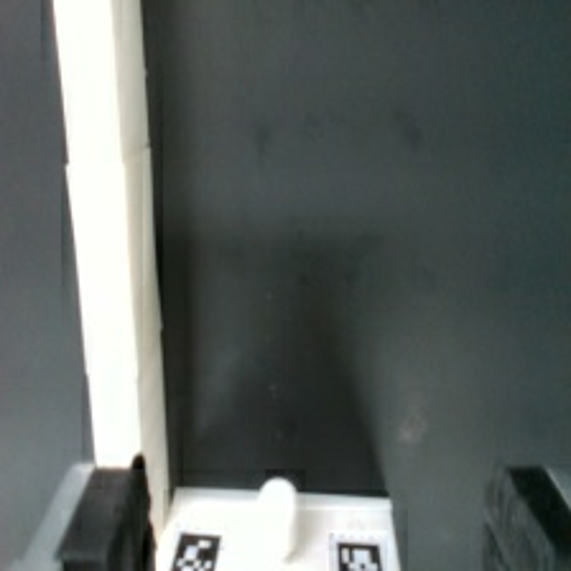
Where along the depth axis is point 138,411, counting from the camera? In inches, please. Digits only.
6.9
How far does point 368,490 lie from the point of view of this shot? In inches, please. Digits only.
8.2
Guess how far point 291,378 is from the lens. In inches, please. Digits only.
7.9
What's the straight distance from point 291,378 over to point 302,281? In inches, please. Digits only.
1.1
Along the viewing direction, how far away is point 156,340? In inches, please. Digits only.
7.6
